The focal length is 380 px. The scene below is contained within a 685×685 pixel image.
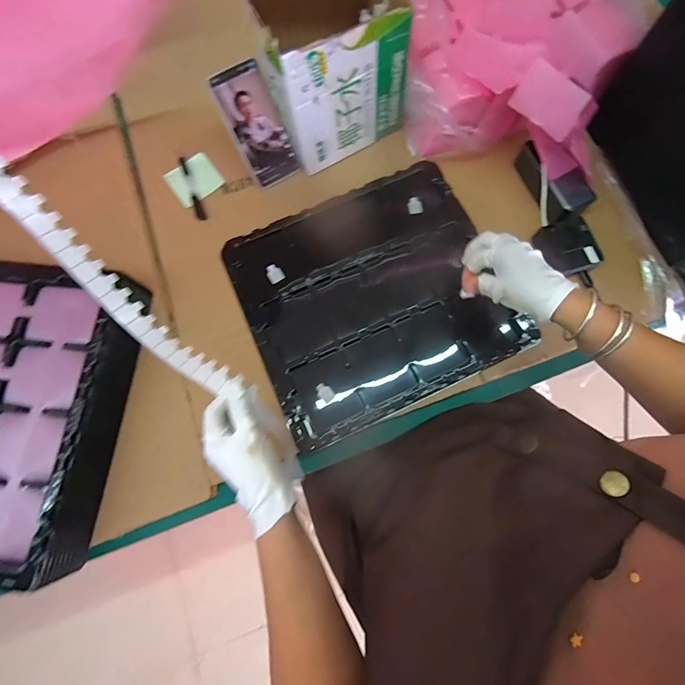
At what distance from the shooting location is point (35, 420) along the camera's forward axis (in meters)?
0.492

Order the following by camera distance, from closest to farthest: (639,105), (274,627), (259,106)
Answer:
(274,627), (259,106), (639,105)

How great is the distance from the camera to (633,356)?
0.385 metres

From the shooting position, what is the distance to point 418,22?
52.3 centimetres

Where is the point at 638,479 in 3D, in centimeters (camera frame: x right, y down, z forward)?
(19.1, 8.7, 24.3)

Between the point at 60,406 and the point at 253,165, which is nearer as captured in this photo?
the point at 60,406

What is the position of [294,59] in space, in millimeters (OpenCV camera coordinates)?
(-54, -326, 427)

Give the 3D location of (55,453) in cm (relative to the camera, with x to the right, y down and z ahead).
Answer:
(-34.5, 13.1, 48.9)

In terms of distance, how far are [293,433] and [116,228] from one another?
409mm

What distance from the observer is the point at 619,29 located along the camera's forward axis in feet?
1.703

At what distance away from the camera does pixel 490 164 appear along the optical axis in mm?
662

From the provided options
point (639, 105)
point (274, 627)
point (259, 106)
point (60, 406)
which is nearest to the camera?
point (274, 627)

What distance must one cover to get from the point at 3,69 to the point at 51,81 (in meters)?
0.056

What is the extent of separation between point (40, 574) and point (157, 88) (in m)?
0.726

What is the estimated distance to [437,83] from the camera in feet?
1.651

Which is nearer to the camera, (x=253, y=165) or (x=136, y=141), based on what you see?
(x=253, y=165)

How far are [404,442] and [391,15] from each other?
0.529 m

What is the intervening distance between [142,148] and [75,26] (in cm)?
17.2

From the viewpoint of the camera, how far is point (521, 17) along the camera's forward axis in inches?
20.46

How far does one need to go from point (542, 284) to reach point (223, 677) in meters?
1.314

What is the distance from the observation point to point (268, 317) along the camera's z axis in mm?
572

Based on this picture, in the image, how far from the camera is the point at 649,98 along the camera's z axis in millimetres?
593

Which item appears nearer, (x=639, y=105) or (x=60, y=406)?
(x=60, y=406)
